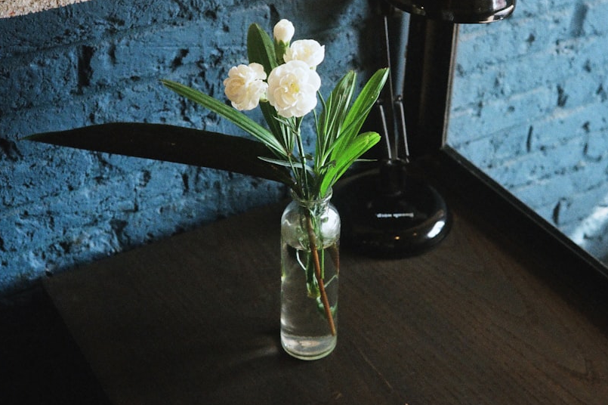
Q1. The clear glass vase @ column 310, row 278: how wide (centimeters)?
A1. 5.9 cm.

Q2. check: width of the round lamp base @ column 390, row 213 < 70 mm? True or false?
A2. False.

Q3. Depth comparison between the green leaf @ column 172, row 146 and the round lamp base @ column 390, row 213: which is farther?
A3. The round lamp base.

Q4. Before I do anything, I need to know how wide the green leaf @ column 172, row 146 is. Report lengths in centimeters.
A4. 3.5 cm.

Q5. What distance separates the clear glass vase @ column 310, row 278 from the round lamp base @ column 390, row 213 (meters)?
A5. 0.233 m.

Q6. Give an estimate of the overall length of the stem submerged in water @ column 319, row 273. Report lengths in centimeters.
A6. 13.2 cm.

